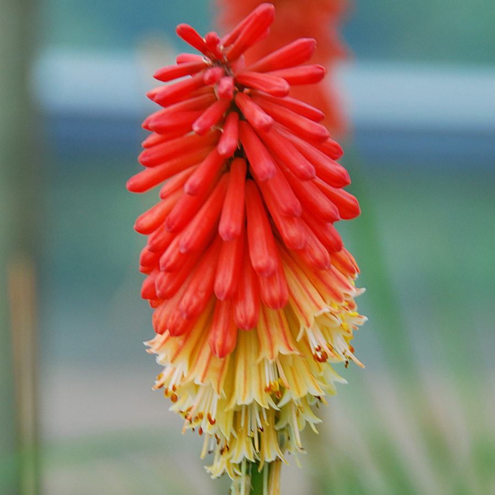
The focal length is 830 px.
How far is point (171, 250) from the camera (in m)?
0.253
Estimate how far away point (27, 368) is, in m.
0.332
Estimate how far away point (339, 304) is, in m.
0.260
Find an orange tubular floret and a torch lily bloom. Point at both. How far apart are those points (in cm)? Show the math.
Orange tubular floret: at (259, 232), depth ~ 25.3 cm
Torch lily bloom: at (246, 247), depth ~ 26.8 cm
Offset across the image ~ 0.6 cm
Depth offset = 26.8 - 25.3 = 1.5 cm
Total distance = sqrt(offset across the image**2 + depth offset**2) = sqrt(0.6**2 + 1.5**2) = 1.6 cm
